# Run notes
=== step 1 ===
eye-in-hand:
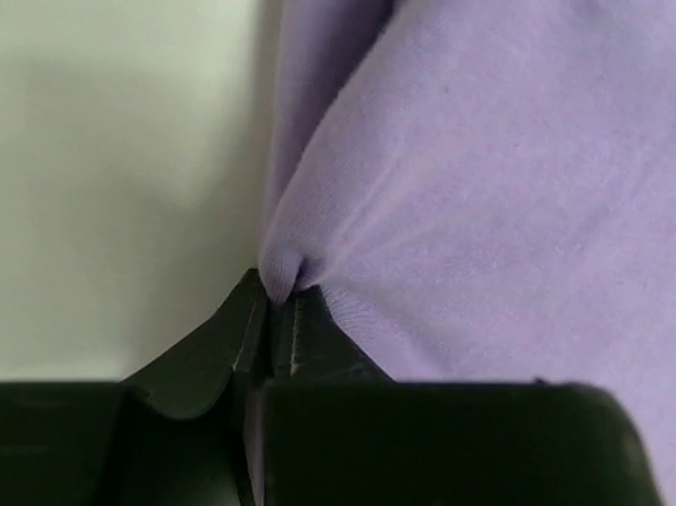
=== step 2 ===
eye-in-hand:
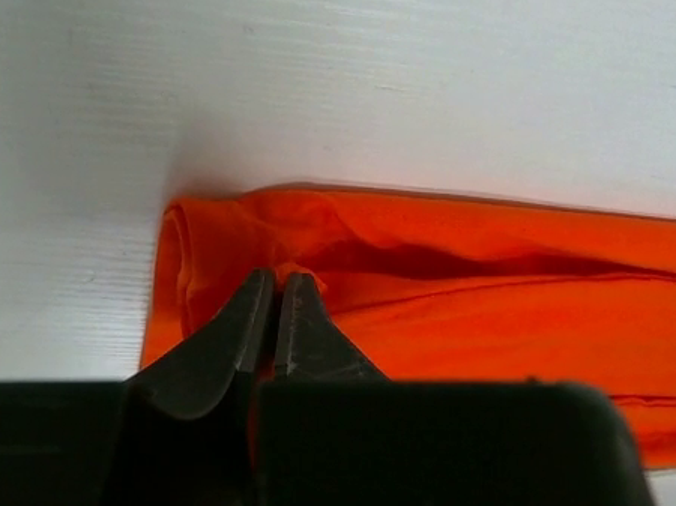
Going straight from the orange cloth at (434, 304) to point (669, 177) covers 3.4 inches.
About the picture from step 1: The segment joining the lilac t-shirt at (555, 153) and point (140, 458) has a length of 5.6 inches.
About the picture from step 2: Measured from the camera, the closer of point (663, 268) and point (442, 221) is point (442, 221).
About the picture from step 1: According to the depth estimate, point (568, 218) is 6.7 inches from the camera.
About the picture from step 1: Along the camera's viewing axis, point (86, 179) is 4.9 inches out.
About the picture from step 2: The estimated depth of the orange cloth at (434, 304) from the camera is 8.4 inches.
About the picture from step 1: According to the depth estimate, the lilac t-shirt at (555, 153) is 6.2 inches from the camera.
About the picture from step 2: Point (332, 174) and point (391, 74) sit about 1.4 inches from each other.
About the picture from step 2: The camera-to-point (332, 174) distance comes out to 6.7 inches.
